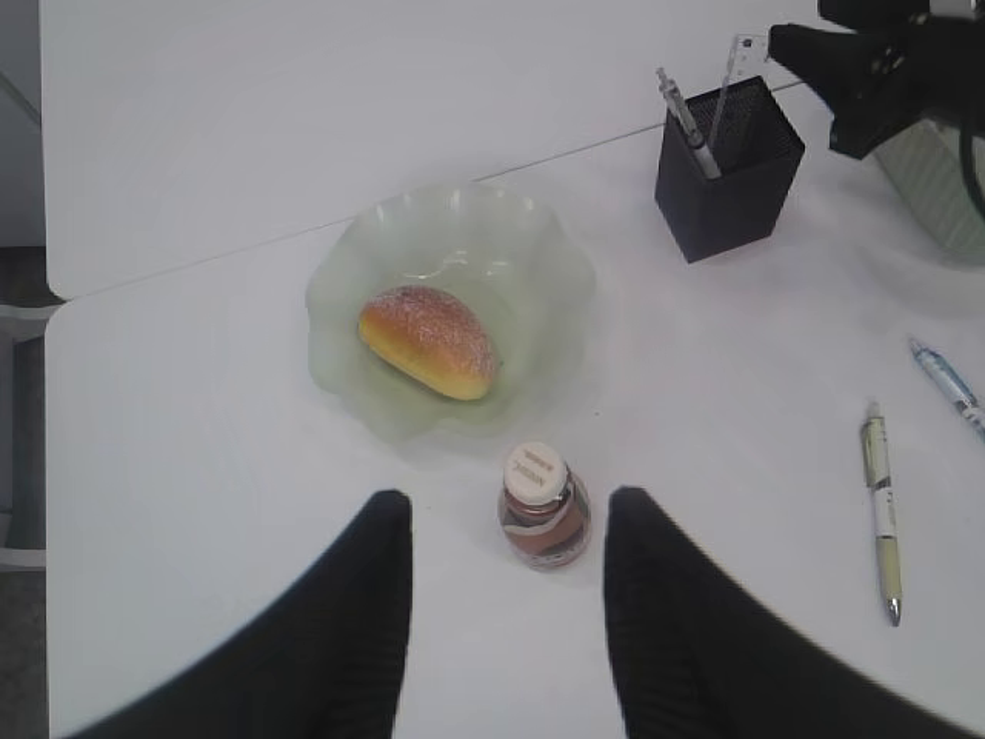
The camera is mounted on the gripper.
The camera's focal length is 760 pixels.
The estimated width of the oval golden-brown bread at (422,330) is 6.5cm.
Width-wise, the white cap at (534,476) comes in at 3.1cm.
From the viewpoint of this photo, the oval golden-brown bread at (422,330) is 54.1cm away.
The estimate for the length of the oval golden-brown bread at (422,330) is 10.8cm.
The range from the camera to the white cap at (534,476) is 38.4cm.
